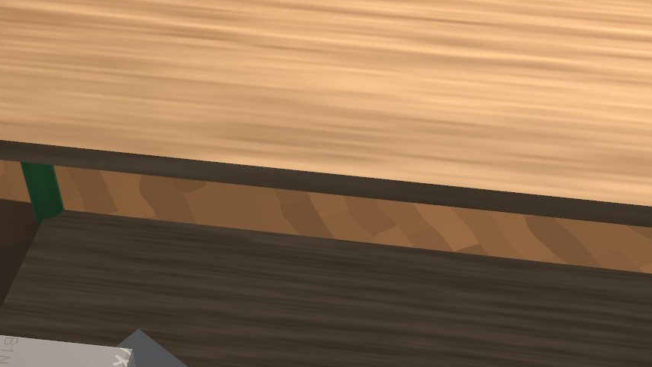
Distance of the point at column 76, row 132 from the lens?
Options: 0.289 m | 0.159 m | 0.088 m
0.289 m
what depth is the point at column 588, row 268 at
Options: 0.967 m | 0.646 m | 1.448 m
0.646 m
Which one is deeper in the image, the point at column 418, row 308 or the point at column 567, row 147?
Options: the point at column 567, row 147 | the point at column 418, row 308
the point at column 418, row 308
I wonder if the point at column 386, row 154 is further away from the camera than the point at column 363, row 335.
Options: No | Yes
No
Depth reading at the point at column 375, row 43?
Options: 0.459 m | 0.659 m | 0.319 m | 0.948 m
0.319 m
